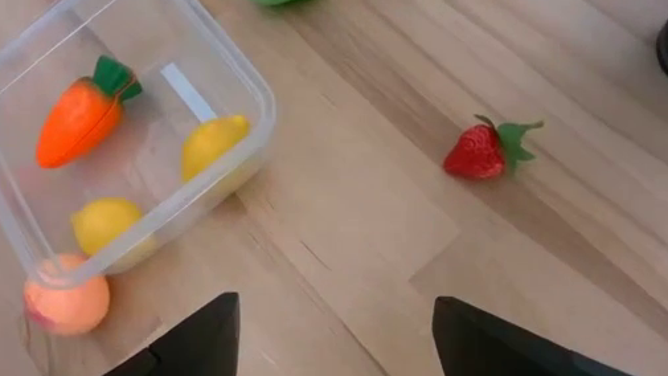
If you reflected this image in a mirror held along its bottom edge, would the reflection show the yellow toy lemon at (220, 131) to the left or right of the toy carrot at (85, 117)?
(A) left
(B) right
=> (B)
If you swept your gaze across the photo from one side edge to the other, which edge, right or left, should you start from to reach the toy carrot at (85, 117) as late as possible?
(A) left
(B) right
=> (B)
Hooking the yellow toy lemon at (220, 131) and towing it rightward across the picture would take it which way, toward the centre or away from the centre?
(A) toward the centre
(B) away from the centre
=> (A)
